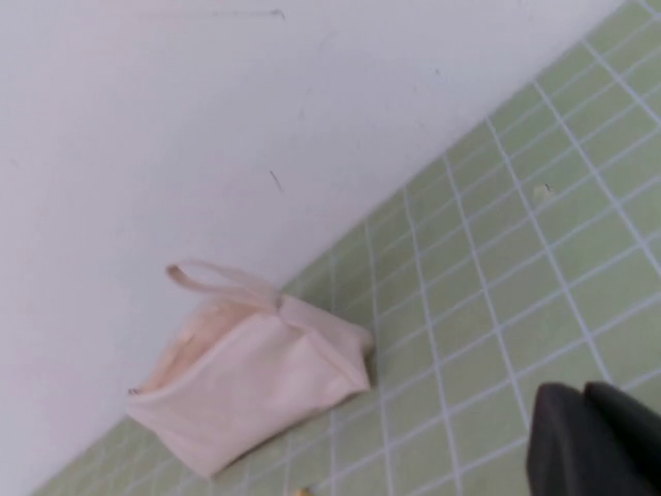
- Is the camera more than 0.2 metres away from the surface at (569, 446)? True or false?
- False.
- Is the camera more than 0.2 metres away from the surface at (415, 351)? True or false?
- True.
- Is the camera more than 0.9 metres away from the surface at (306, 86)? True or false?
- False.
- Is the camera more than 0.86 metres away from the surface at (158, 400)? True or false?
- False.
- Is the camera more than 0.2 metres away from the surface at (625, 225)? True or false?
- True.
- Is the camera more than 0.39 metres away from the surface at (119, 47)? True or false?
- True.
